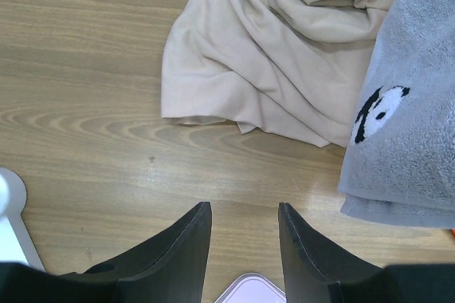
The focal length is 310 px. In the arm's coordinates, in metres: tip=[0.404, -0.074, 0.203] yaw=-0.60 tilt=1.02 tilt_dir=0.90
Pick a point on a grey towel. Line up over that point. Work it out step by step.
Grey towel: pixel (427, 162)
Where the gripper would land: (230, 212)
Error right in the image ~ 0.076 m
Error up in the image ~ 0.019 m
Image right, in the arm's axes = (cos(yaw), sin(yaw)) = (cos(-0.60), sin(-0.60)) = (0.825, -0.565)
Image up, in the arm's axes = (-sin(yaw), cos(yaw)) = (0.565, 0.825)
Move = error right * image right + error up * image up = 0.076 * (0.825, -0.565) + 0.019 * (0.565, 0.825) = (0.073, -0.027) m
Goal = tip + move = (0.404, -0.074) + (0.073, -0.027) = (0.477, -0.101) m
Length of the move = sqrt(0.073**2 + (-0.027)**2) = 0.078 m
Lined up already (within 0.02 m)? 0.078 >= 0.02, so no
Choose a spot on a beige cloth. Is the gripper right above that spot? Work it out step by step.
Beige cloth: pixel (268, 53)
Where the gripper would land: (230, 212)
Error right in the image ~ 0.036 m
Error up in the image ~ 0.163 m
Image right, in the arm's axes = (cos(yaw), sin(yaw)) = (cos(-0.60), sin(-0.60)) = (0.825, -0.565)
Image up, in the arm's axes = (-sin(yaw), cos(yaw)) = (0.565, 0.825)
Move = error right * image right + error up * image up = 0.036 * (0.825, -0.565) + 0.163 * (0.565, 0.825) = (0.122, 0.114) m
Goal = tip + move = (0.404, -0.074) + (0.122, 0.114) = (0.526, 0.040) m
Length of the move = sqrt(0.122**2 + 0.114**2) = 0.167 m
Lined up (within 0.02 m)? 0.167 >= 0.02, so no
